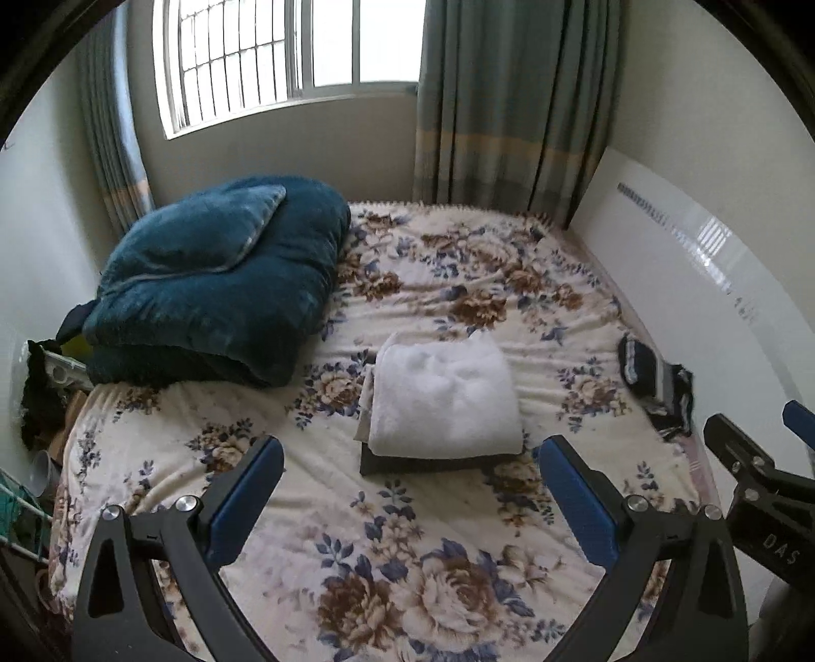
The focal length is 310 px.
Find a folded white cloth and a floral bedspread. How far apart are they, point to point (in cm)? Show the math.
Folded white cloth: pixel (443, 397), depth ≈ 48.3 cm
Floral bedspread: pixel (407, 560), depth ≈ 41.4 cm
Difference across the image ≈ 26.9 cm
Depth difference = 48.3 - 41.4 = 6.9 cm
Distance = √(difference across the image² + depth difference²) = √(26.9² + 6.9²) = 27.8 cm
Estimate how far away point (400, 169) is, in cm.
124.0
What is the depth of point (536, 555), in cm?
41.5
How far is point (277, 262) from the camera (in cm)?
62.3
